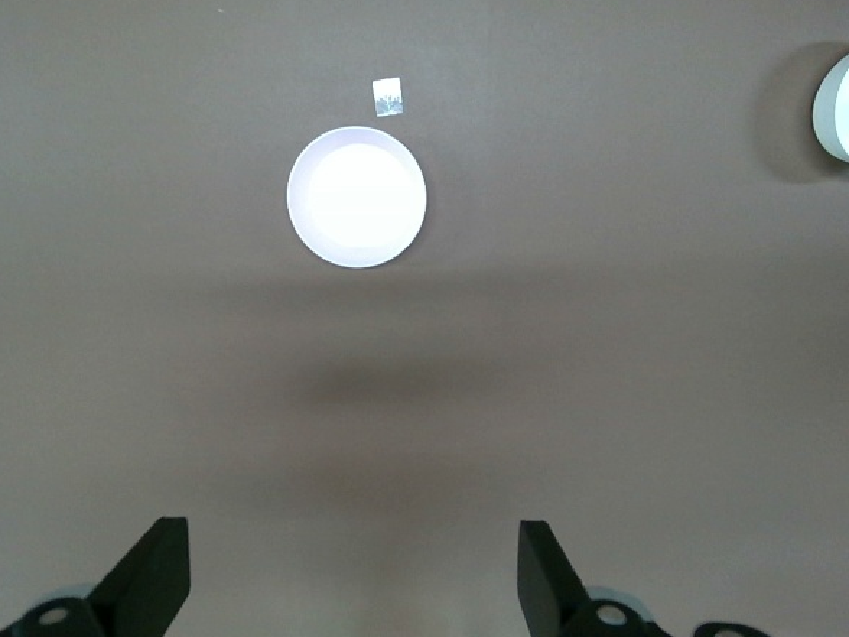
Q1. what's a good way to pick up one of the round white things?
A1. grip it gently by the rim

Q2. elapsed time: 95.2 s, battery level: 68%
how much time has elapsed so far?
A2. the elapsed time is 95.2 s.

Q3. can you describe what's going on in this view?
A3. the camera looks at a plain grey-brown surface with a round white object near the top and part of another at the right edge. a small pale rectangular piece sits just above the first one. two dark gripper fingers poke in from the bottom.

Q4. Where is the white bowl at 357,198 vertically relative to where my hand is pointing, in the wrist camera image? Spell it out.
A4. Up fourteen centimetres

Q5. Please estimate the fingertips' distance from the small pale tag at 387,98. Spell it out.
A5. Forty-two centimetres

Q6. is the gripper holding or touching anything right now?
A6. no, nothing between its fingers

